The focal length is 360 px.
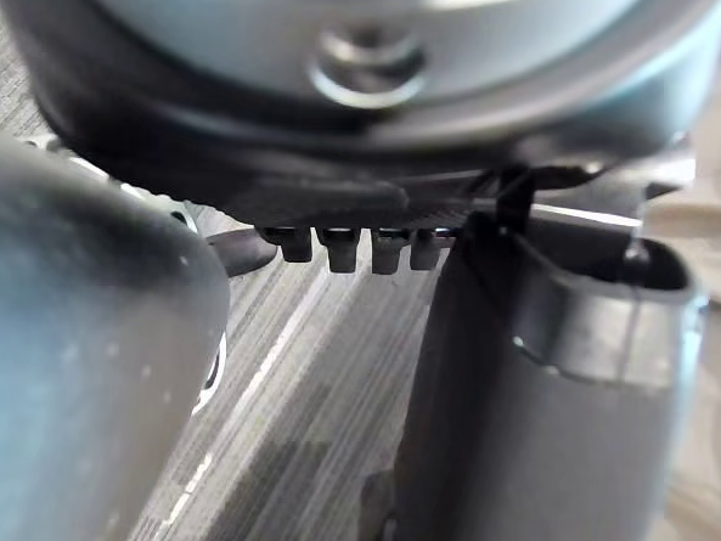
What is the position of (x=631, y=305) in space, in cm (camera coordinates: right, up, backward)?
(3.3, -0.4, -4.3)

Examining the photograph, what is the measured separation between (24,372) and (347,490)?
73.3cm

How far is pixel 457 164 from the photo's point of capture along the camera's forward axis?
0.176 ft

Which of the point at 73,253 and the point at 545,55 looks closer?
the point at 545,55

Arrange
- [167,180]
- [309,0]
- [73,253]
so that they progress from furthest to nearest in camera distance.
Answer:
[73,253], [167,180], [309,0]

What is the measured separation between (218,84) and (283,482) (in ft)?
2.377

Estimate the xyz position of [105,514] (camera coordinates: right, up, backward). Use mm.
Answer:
(-64, -61, -90)

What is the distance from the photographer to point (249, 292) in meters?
0.604

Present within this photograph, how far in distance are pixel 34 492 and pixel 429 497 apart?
0.255 feet

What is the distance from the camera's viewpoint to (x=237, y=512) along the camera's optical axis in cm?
61.5

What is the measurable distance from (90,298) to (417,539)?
9.0 cm

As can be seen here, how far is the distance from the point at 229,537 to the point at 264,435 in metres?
0.183

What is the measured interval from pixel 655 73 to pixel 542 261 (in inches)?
1.01

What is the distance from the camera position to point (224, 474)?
604mm

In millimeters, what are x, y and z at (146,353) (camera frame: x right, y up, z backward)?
(-60, -23, -103)

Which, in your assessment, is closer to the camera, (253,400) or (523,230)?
(523,230)

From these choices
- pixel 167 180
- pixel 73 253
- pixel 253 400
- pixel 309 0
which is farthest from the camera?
pixel 253 400

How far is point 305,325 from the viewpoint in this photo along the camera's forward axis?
0.638 m

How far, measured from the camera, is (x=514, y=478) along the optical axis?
0.159 feet

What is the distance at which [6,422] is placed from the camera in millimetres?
68

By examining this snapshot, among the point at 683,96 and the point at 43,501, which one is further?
the point at 43,501

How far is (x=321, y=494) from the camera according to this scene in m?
0.665

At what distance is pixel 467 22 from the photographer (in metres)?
0.042
